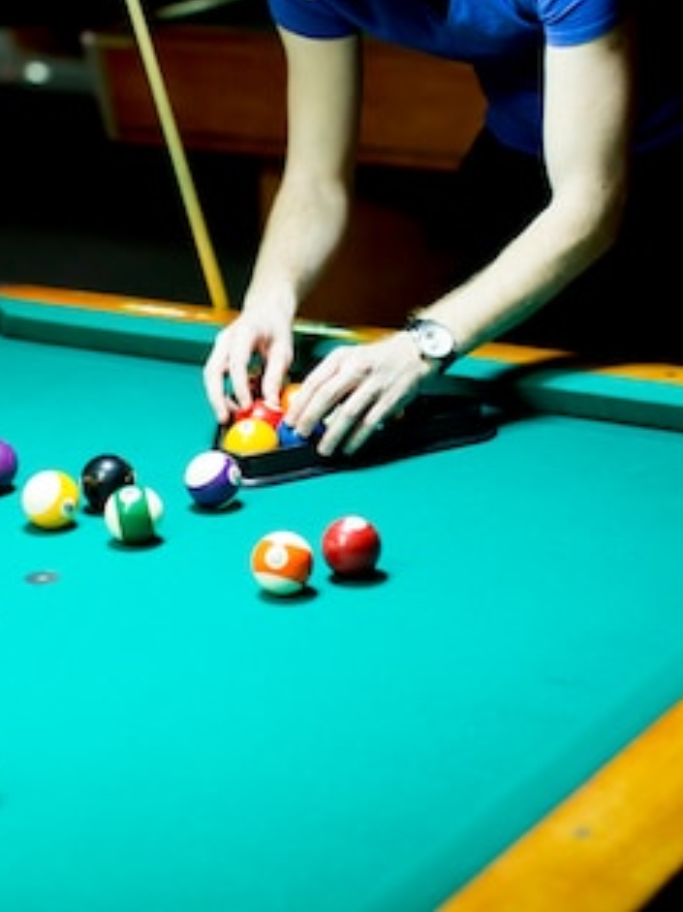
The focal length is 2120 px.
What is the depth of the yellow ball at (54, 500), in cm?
184.7
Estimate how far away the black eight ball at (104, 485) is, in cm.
186.8
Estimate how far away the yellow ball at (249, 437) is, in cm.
199.0
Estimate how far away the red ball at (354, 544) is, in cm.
169.3
